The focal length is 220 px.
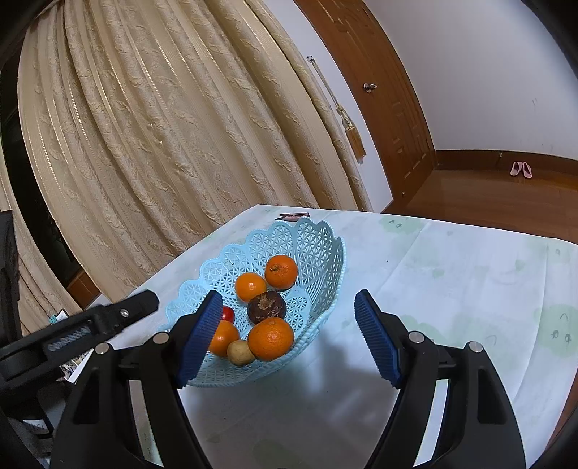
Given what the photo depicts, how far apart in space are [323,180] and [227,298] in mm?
753

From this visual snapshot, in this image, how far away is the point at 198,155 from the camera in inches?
29.48

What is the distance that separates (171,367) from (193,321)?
0.084ft

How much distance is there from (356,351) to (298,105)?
0.90m

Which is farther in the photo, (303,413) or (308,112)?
(308,112)

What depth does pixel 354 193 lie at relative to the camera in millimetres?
1000

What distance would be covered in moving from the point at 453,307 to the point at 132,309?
0.23 m

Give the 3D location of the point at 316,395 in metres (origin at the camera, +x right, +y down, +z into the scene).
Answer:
(0.021, 0.114, 0.129)

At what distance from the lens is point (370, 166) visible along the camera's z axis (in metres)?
1.28

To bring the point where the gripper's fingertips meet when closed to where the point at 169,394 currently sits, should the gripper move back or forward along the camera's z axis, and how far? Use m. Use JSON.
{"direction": "back", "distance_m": 0.084}

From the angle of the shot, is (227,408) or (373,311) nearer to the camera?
(373,311)

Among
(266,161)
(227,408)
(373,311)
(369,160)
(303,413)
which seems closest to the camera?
(373,311)

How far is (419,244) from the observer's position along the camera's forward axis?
20.2 centimetres

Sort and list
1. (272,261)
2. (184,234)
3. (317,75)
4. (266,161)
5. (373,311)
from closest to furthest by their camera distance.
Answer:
(373,311) < (272,261) < (184,234) < (266,161) < (317,75)

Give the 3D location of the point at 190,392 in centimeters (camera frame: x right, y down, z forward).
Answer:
(-9.9, 16.2, 17.3)

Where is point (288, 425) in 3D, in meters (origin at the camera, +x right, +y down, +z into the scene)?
(0.001, 0.134, 0.115)

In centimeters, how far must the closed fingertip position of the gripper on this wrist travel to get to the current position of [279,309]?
7.9

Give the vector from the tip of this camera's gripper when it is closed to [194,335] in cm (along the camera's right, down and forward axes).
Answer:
(-3.9, 0.4, -5.0)

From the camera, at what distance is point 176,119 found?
2.197 ft

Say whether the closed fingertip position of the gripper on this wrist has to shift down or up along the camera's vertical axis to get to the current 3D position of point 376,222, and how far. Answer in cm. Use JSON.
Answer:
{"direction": "up", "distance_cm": 5.5}

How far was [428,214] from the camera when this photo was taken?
4.545 ft

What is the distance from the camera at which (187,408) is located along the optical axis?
155 millimetres

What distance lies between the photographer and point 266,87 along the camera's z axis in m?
0.77

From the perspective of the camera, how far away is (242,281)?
24.2cm

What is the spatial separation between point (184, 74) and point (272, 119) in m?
0.41

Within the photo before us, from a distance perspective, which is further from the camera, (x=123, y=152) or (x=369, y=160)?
(x=369, y=160)

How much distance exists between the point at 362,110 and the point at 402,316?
55.69 inches
